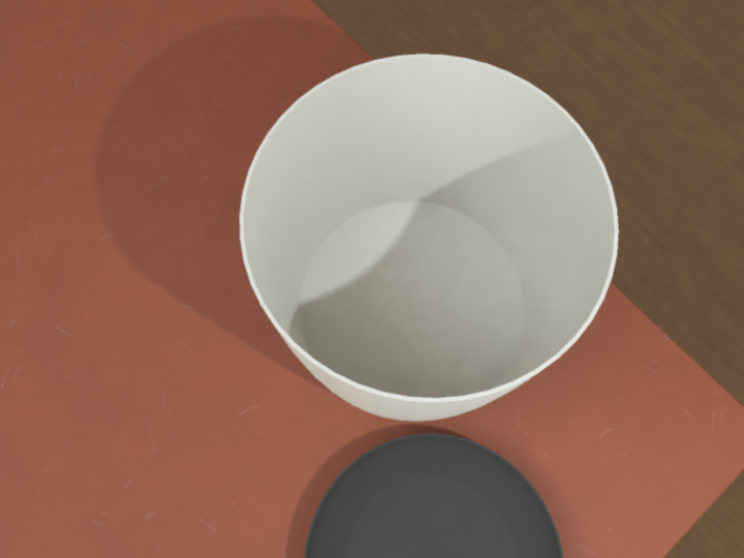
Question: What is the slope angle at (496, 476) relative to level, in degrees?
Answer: 34

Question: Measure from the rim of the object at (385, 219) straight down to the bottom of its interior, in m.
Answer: 0.23

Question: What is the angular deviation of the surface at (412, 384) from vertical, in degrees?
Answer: 90

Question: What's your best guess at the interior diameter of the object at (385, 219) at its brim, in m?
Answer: 0.25

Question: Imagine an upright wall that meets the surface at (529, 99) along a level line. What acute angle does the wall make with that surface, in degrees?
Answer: 0

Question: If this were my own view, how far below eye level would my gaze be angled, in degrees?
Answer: 72

